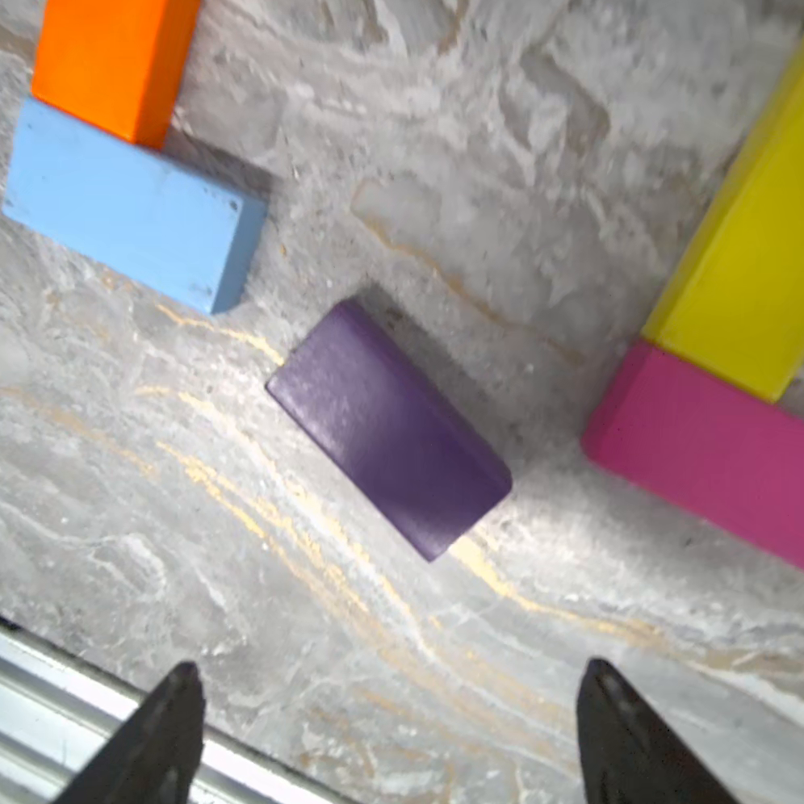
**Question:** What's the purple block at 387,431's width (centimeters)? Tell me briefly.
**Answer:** About 3.0 cm, judging by the image.

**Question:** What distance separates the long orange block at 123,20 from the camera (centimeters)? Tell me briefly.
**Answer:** Estimated at 12.3 cm.

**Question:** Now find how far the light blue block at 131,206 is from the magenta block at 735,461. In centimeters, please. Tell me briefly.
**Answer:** Best guess: 15.1 cm.

